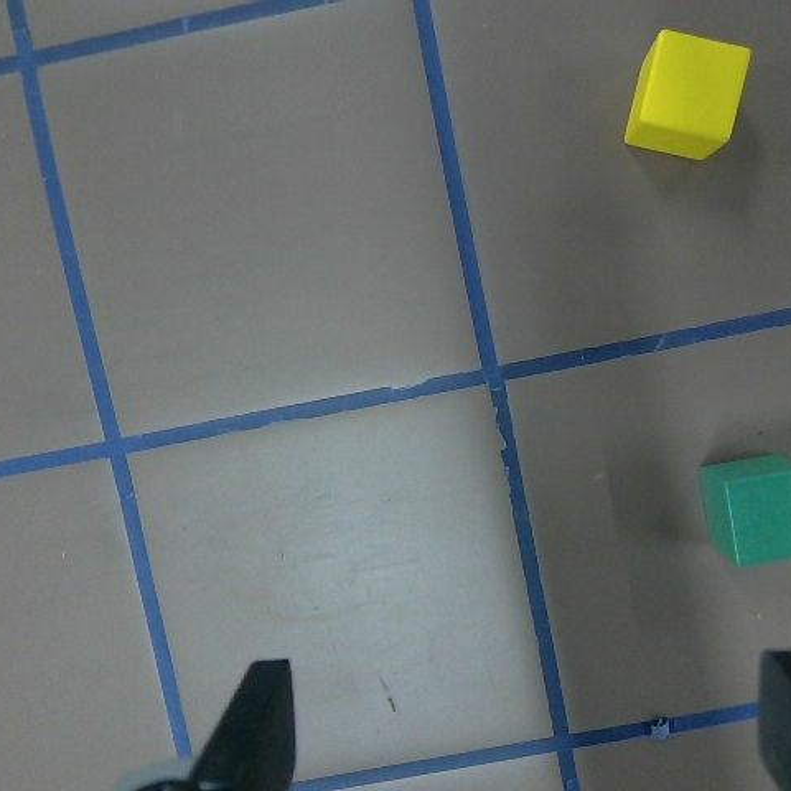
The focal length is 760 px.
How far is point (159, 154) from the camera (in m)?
0.459
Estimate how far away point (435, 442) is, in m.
0.471
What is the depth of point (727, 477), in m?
0.433
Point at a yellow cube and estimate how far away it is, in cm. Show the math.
Pixel: (692, 78)
Edges: (637, 84), (738, 107)
Size in pixels = √((738 - 637)² + (107 - 84)²) = 104 px
Actual size ≈ 5.4 cm
Distance from the camera = focal length · actual size / size in pixels = 760 · 5.4 / 104 = 39.5 cm
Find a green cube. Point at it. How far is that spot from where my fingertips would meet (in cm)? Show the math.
Where the fingertips would meet: at (520, 672), depth ≈ 16.0 cm
Green cube: at (762, 514), depth ≈ 42.3 cm
Forward = object depth - fingertip depth = 42.3 - 16.0 = 26.3 cm
Right of the fingertips ≈ 15.4 cm
Down from the fingertips ≈ 0.7 cm
Straight-line distance = √(forward² + right² + down²) = √(26.3² + 15.4² + 0.7²) = 30.5 cm
